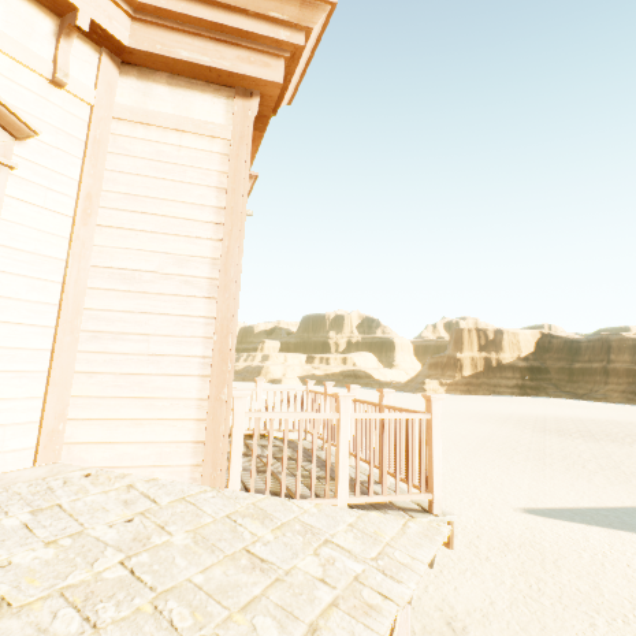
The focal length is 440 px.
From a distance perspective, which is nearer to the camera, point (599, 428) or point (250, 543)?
point (250, 543)

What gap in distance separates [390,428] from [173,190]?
135 inches

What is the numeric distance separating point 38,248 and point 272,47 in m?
2.59

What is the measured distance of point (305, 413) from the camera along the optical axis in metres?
3.89

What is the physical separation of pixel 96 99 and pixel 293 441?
616 centimetres

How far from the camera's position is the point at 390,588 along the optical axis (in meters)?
2.87

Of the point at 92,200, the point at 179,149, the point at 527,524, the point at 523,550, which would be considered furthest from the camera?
the point at 527,524

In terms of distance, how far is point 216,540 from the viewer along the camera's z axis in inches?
112

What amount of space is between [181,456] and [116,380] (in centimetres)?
75

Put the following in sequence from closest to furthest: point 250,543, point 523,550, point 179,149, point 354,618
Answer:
point 354,618
point 250,543
point 179,149
point 523,550

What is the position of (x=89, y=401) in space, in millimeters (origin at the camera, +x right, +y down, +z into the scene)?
(-1682, 591, 3310)

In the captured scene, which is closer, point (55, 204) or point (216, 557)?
point (216, 557)

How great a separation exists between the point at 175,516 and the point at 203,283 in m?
1.69

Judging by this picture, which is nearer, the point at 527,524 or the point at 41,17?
the point at 41,17

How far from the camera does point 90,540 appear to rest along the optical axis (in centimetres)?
251

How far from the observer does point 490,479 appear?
21.0 metres

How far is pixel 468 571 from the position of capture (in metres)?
11.3

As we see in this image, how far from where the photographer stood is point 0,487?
274cm

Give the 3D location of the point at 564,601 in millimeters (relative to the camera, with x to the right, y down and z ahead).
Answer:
(5298, 6008, 10041)

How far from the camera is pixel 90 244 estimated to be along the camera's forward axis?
3355 millimetres

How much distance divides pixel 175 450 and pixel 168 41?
3.34 meters

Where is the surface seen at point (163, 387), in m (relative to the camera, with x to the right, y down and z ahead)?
(-1.20, 0.52, 3.47)

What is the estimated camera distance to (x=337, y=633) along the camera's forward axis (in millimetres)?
2356
